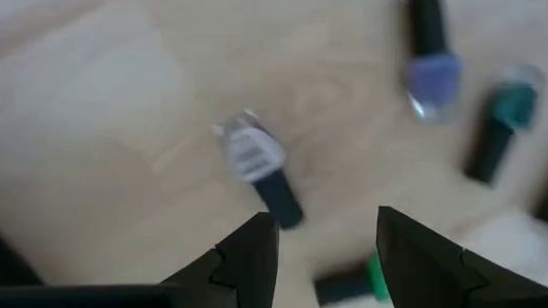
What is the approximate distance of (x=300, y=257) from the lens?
7.83 inches

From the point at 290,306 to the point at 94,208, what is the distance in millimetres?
126

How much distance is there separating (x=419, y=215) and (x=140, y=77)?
17.4 centimetres

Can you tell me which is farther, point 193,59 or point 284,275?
point 284,275

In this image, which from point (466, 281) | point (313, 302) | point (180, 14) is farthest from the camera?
point (313, 302)

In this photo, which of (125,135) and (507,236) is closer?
(125,135)

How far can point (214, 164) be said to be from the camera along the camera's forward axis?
0.179 metres

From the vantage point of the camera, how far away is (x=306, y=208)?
0.191 meters

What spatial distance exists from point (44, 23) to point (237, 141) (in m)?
0.099

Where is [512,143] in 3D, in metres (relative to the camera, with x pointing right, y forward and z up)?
(0.145, 0.193, 0.007)

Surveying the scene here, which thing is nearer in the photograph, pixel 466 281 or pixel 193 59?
pixel 466 281

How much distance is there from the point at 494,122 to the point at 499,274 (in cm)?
14.2

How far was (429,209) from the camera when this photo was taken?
19.9 centimetres

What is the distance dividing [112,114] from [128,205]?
0.158 feet

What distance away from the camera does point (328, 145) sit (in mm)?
182

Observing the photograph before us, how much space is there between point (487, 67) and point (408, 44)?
0.051 meters

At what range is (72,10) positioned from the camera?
0.154m

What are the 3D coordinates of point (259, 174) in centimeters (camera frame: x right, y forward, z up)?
(-0.7, 17.6, -1.1)

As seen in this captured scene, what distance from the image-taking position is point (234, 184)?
0.183 metres

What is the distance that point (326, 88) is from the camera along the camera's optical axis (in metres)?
0.174

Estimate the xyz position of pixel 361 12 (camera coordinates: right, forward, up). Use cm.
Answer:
(4.4, 16.6, 7.1)

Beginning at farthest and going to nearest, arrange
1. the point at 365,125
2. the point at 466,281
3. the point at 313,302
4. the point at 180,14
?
1. the point at 313,302
2. the point at 365,125
3. the point at 180,14
4. the point at 466,281

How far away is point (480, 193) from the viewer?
200 mm
